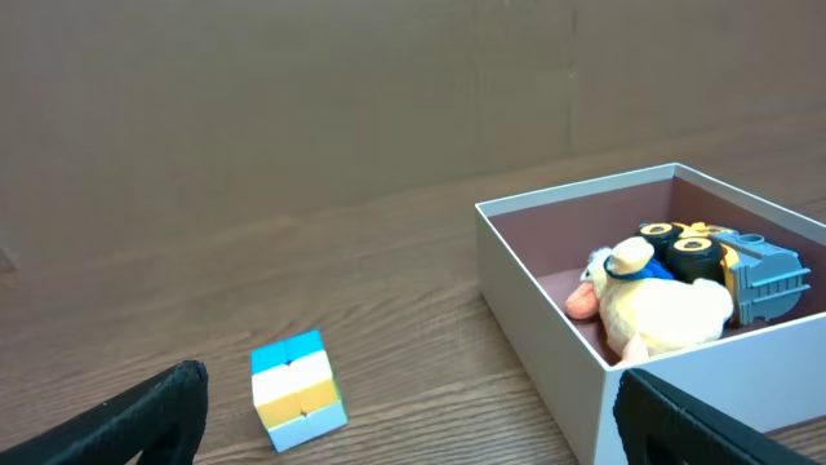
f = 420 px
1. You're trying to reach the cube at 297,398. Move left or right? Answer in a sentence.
With the gripper as reference, the cube at 297,398 sits to the left.
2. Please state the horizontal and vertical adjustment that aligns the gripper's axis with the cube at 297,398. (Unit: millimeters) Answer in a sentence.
To line the gripper up with the cube at 297,398 in its own frame, it should move 72 mm left and 133 mm down.
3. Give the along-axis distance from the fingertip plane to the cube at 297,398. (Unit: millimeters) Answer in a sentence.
Counting only the direction the gripper points, the cube at 297,398 is ahead of the jaw tips by 117 mm.
